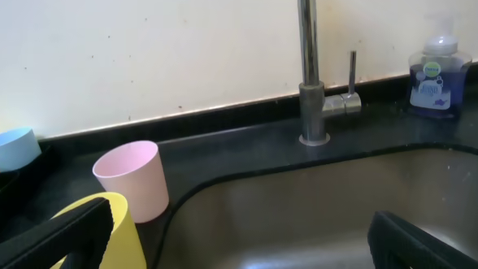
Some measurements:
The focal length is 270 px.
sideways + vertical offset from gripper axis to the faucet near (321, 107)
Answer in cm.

right 11.4, down 8.9

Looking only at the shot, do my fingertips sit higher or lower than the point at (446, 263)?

higher

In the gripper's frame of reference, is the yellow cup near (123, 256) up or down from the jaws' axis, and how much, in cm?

down 12.5

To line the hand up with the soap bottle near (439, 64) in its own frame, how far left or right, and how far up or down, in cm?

right 29.0, down 3.3

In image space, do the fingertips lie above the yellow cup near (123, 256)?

yes

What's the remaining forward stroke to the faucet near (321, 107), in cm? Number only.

28.5

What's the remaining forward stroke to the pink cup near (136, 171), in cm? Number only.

15.6

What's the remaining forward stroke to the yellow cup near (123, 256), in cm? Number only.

6.6

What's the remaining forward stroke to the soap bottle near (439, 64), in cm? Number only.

32.1

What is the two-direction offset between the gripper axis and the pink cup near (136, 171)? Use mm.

left 117, down 108

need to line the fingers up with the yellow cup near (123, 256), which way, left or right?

left

